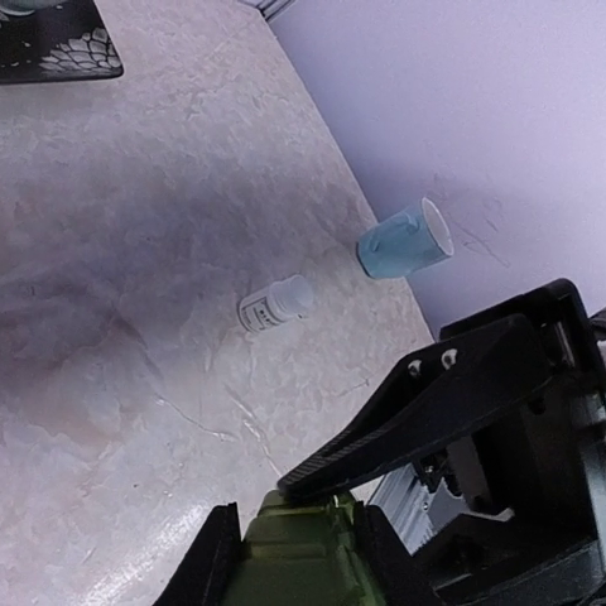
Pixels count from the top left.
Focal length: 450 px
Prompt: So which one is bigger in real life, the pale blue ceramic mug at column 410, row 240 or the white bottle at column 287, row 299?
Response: pale blue ceramic mug

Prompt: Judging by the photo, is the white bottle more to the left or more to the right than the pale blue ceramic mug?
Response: left

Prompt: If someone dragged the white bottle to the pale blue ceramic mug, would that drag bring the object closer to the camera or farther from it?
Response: farther

